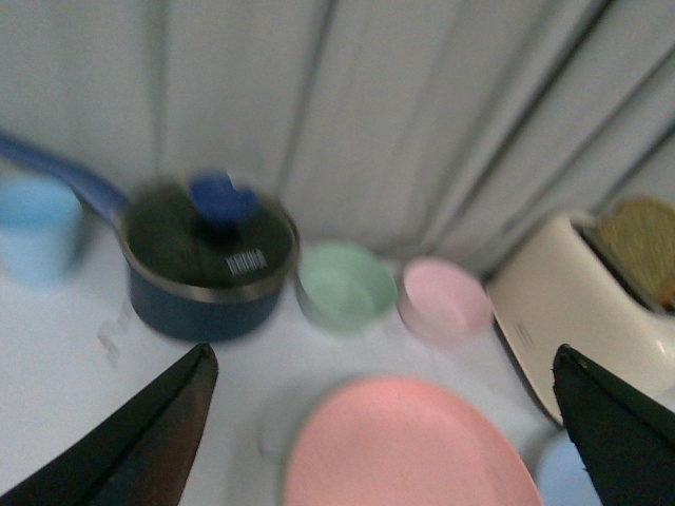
displacement to the pink plate at (392, 442), fingertip origin, gripper axes
[centimetres]
Answer:
right 4.4, down 27.7, forward 17.8
From fingertips to the toaster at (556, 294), what's the distance in centimetres? Number only.
Answer:
44.9
